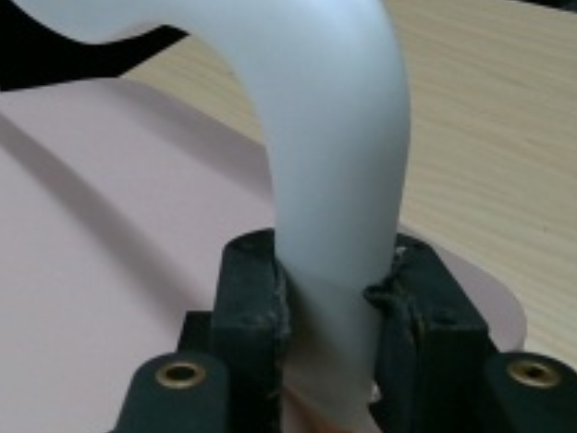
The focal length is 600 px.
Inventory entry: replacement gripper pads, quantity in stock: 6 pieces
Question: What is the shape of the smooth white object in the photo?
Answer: It is a rounded bar that bends over to the left at the top.

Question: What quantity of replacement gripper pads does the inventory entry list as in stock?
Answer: The entry lists 6 pieces in stock.

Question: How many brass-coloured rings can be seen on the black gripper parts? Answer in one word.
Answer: Two

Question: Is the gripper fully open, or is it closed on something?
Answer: The gripper is closed on something.

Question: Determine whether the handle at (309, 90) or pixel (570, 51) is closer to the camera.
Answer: The handle at (309, 90) is nearer the lens.

